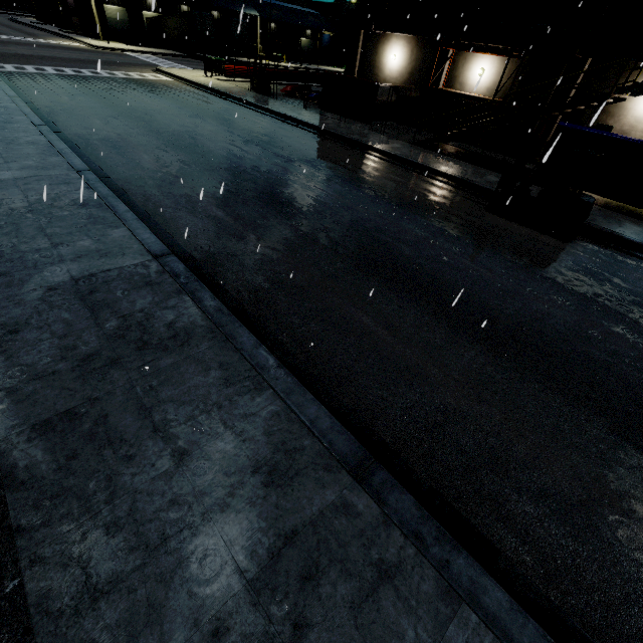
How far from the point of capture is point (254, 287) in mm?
5973

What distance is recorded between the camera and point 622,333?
20.9 feet

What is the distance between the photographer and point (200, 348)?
4.35m

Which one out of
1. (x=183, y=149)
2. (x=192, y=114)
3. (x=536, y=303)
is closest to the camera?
(x=536, y=303)

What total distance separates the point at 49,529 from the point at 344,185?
11.0 meters

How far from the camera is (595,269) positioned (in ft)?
27.6

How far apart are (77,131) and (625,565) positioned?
17.7 meters

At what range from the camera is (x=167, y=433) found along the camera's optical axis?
11.1 feet

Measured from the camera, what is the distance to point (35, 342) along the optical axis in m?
4.08

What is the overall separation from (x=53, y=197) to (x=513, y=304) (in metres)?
10.2

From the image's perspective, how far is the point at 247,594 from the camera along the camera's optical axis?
8.22 ft

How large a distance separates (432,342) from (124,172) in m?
9.87

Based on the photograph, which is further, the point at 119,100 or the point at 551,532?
the point at 119,100

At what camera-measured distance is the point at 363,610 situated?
252 cm

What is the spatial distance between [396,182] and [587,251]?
6.45 meters

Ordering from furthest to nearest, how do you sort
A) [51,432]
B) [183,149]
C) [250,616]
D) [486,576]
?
[183,149] > [51,432] > [486,576] > [250,616]

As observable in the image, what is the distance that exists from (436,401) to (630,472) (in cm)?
244

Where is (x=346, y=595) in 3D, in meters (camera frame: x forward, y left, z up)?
(2.58, -0.20, -2.19)

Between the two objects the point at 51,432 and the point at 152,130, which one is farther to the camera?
the point at 152,130

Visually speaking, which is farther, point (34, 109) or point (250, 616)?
point (34, 109)

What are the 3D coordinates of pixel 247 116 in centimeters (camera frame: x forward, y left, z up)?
(1800, 413, 1150)

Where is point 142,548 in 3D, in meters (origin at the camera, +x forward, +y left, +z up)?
(2.64, 1.47, -1.86)

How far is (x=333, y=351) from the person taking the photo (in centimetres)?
499
